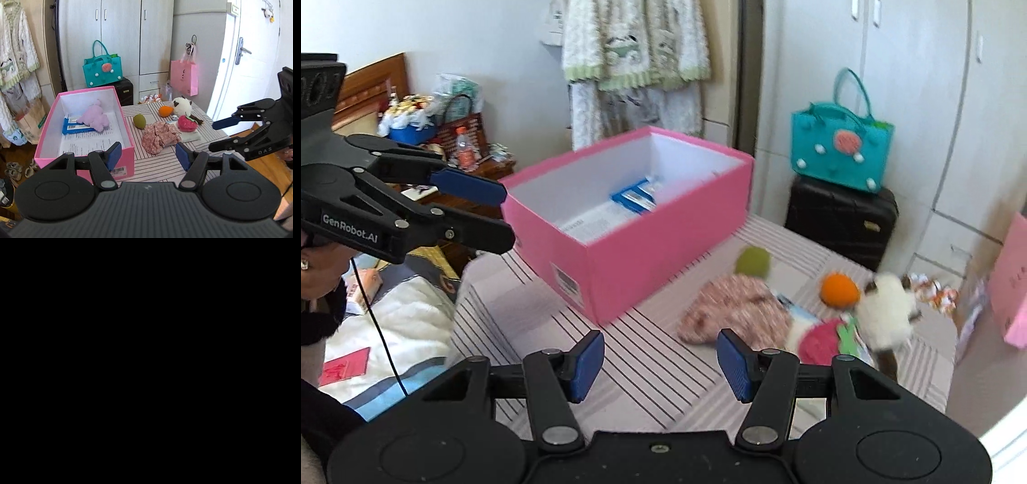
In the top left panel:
1. Does a 8.3 cm opening suffice to grasp the orange plush at pixel (165,111) across its width? Format: JSON
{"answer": true}
2. Does a 2.4 cm opening suffice to grasp the green plush at pixel (139,121) across its width? Format: JSON
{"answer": false}
3. What's farther from the viewpoint: the white plush at pixel (182,106) or the red strawberry plush at pixel (187,124)? Format: JSON
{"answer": "white plush"}
4. Give the 3D distance separating the floral cloth at pixel (159,136) and the red strawberry plush at pixel (187,124). (Unit: centimetres) A rough figure will do. Format: JSON
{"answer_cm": 10}
